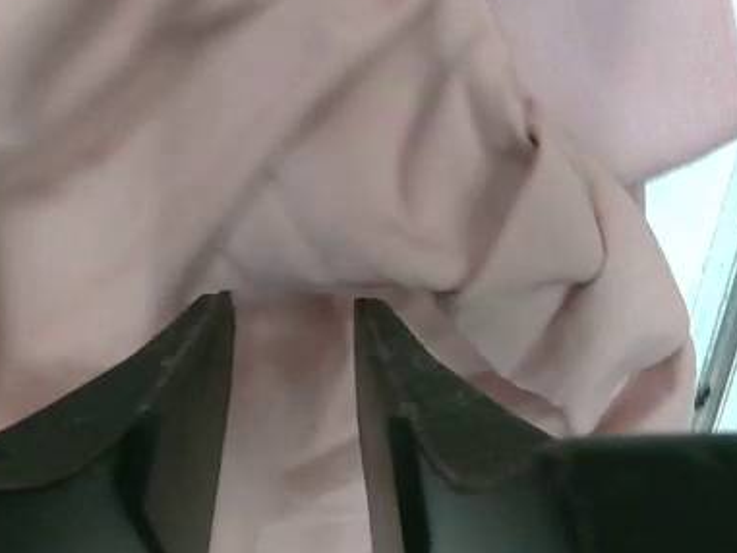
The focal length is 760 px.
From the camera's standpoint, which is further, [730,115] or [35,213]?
[730,115]

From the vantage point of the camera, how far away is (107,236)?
5.58 inches

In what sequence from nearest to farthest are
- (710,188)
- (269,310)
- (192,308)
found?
(192,308) < (269,310) < (710,188)

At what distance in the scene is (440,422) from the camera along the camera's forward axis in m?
0.085

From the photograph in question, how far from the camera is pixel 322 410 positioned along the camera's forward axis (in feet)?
0.535

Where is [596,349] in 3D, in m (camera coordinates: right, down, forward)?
(0.048, 0.015, 0.164)

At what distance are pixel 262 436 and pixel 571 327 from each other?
7.0cm

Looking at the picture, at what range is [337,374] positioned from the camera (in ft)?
0.533

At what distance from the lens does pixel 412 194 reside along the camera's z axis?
15.1 centimetres

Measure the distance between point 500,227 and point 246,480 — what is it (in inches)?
3.01

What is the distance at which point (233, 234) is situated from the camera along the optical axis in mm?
147

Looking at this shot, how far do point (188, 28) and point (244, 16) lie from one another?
11 mm

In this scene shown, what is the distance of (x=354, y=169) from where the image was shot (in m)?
0.147

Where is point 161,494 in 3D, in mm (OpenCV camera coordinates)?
(-23, 24, 83)

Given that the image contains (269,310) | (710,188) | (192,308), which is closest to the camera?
(192,308)

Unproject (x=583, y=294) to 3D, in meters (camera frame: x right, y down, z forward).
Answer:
(0.045, 0.004, 0.163)

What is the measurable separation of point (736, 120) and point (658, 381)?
6.1cm

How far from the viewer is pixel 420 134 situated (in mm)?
151

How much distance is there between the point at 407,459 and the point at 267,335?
0.295 feet

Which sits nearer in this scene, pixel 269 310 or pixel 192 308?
pixel 192 308

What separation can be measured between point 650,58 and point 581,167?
0.089 ft

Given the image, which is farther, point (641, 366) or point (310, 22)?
point (641, 366)

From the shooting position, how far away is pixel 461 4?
0.148 metres
